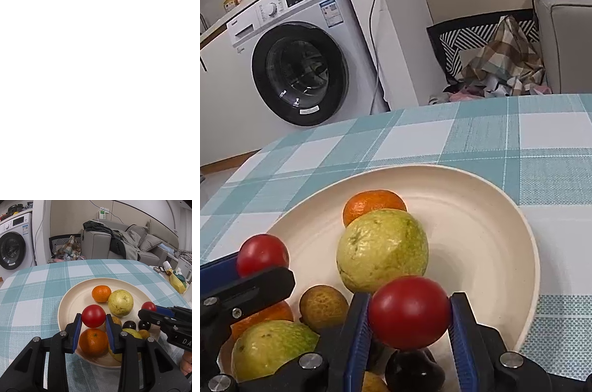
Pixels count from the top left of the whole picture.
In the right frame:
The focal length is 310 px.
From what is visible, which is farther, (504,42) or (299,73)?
(299,73)

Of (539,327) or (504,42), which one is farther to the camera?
(504,42)

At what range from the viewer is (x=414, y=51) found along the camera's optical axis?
1159mm

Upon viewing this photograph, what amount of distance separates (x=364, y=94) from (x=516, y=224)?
1.12 m

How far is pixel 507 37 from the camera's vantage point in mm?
1220

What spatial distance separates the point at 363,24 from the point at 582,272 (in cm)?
112.7

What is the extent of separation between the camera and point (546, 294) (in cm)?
14.2

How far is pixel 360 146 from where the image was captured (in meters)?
0.36

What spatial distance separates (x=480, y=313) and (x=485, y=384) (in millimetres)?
82

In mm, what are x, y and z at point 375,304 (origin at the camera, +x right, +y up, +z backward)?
(-7, -38, -104)

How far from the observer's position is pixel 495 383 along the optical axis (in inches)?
2.60

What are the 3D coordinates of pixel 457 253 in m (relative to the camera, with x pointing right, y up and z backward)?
(0.037, -0.034, -0.179)

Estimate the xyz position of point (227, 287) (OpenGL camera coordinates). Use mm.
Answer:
(-82, -42, -127)

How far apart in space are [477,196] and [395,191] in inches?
2.67

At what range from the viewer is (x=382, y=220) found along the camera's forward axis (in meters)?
0.15

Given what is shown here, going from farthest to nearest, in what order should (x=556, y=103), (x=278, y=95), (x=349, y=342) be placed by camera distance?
(x=278, y=95) → (x=556, y=103) → (x=349, y=342)

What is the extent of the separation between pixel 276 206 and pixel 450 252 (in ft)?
0.68

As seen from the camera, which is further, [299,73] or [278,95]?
[299,73]

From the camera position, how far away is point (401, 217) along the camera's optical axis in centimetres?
15.4

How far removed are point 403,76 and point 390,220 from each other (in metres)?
1.08

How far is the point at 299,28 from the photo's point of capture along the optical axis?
39.93 inches

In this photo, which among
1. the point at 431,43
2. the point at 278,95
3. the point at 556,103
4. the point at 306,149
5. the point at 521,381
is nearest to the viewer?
the point at 521,381

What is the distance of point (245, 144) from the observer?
5.645 ft
